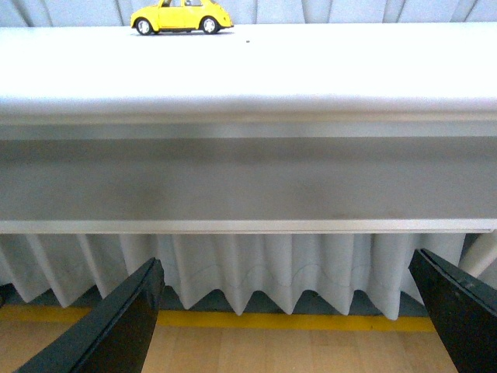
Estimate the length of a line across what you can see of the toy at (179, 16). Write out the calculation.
True size: about 14.6 cm
Opposite edges: (131, 17), (229, 16)
Size in pixels = sqrt((229 - 131)^2 + (17 - 16)^2) = 98 px
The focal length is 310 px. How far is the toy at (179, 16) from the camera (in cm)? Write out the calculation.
Distance = focal length * true size / size in pixels = 310 * 14.6 / 98 = 46.2 cm
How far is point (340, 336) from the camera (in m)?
0.83
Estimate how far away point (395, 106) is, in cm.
23.3
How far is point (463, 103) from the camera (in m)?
0.23
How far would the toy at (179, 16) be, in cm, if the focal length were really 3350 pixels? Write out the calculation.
Distance = focal length * true size / size in pixels = 3350 * 14.6 / 98 = 499.1 cm
